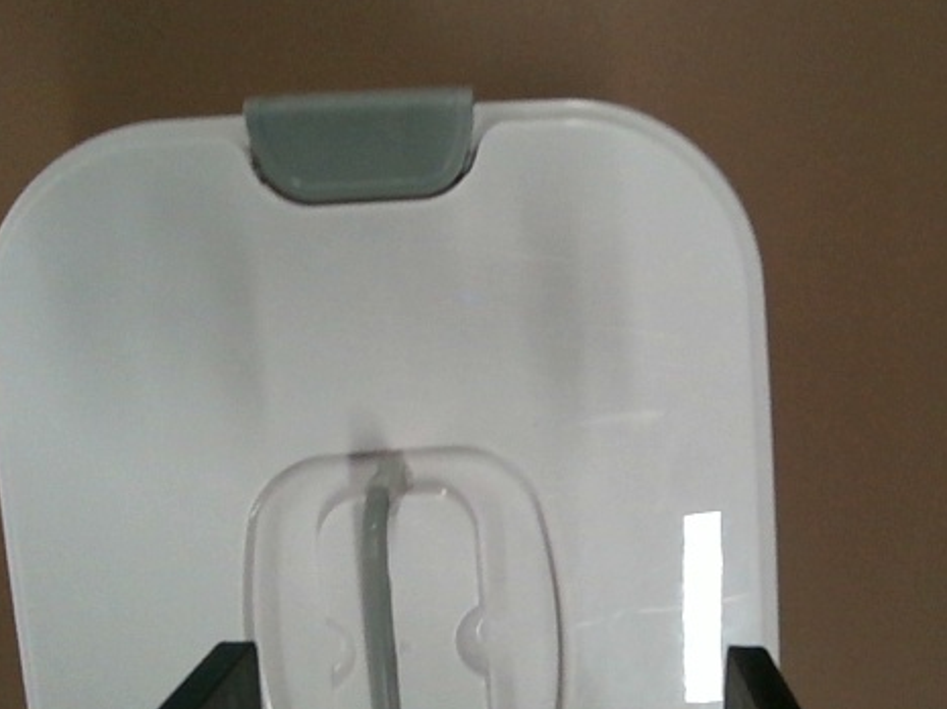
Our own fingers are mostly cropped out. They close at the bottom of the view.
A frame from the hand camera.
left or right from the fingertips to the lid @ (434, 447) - Left
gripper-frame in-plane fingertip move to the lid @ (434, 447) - 2.2 centimeters to the left, 3.8 centimeters up
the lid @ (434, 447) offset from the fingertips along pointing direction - 8.0 centimeters
